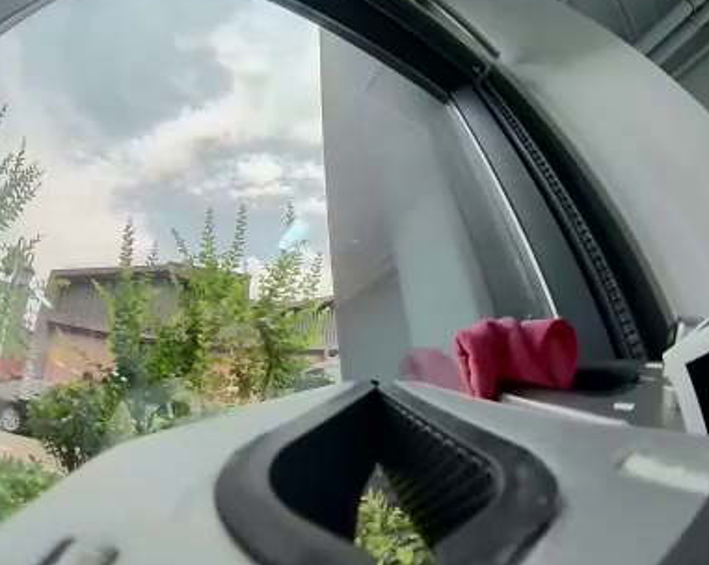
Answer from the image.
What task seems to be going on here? It looks like a gripper is being used near a window with a cloth beside it, possibly to wipe the glass.
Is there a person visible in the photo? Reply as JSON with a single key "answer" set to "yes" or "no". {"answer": "no"}
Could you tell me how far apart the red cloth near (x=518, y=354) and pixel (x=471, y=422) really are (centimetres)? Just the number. 13
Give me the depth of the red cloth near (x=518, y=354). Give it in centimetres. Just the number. 18
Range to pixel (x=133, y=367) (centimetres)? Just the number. 181
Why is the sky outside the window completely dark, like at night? The sky isn't dark; it is a bright daytime sky with clouds.
